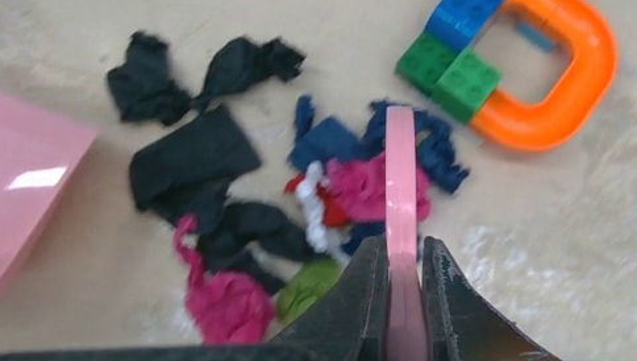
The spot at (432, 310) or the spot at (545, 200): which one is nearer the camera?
the spot at (432, 310)
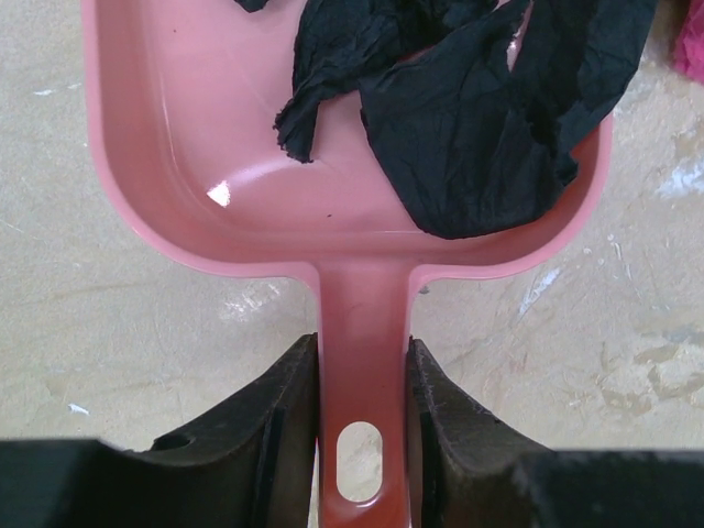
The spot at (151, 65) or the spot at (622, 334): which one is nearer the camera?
the spot at (151, 65)
